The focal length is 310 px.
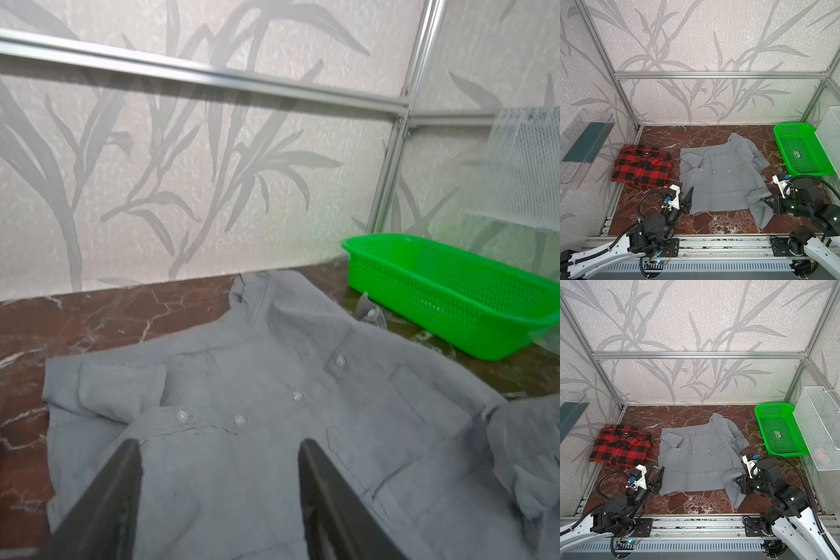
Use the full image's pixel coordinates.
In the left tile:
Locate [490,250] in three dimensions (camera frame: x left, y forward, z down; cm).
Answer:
(-44.6, 78.6, -6.2)

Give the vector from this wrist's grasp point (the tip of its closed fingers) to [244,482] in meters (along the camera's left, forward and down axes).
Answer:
(0.016, 0.206, 0.129)

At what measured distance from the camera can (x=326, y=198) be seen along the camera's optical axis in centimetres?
87.9

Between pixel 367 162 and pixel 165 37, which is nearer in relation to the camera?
pixel 165 37

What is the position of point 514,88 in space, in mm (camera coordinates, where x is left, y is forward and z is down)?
(-454, 724, -357)

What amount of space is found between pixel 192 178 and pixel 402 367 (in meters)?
0.51

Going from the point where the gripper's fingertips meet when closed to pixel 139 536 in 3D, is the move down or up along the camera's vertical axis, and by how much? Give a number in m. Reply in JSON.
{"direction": "down", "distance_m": 0.127}

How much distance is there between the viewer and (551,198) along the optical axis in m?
0.64

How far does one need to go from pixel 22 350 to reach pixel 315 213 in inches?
28.30

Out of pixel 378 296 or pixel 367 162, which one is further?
pixel 367 162

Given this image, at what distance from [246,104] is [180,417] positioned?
1.956 ft

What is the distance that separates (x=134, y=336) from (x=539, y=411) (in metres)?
0.48

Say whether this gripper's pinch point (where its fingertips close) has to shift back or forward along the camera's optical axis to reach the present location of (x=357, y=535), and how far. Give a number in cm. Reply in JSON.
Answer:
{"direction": "back", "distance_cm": 2.9}

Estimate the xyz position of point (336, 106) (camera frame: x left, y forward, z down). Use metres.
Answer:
(-0.127, 0.786, -0.386)

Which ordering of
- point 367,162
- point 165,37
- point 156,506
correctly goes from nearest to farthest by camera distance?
point 156,506, point 165,37, point 367,162

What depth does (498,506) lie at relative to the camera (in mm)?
337

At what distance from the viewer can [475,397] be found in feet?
1.16

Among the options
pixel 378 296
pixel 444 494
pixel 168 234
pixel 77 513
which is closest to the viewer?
pixel 77 513

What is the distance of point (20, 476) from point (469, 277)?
2.822ft

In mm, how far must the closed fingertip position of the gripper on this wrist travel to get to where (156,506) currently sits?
200

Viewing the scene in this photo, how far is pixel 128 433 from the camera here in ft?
0.89

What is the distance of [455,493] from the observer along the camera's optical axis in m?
0.35

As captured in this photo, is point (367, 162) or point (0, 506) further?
point (367, 162)

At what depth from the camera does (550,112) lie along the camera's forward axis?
64.8 centimetres

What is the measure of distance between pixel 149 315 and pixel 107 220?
0.692ft

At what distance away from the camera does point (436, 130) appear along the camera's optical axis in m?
0.85

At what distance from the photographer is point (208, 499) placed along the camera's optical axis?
26.5cm
